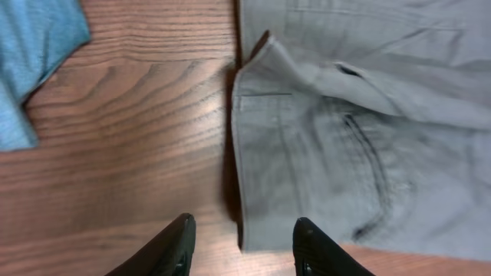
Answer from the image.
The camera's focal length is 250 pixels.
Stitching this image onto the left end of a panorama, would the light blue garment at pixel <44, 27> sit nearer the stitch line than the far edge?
no
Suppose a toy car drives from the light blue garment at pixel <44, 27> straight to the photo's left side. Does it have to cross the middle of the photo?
no
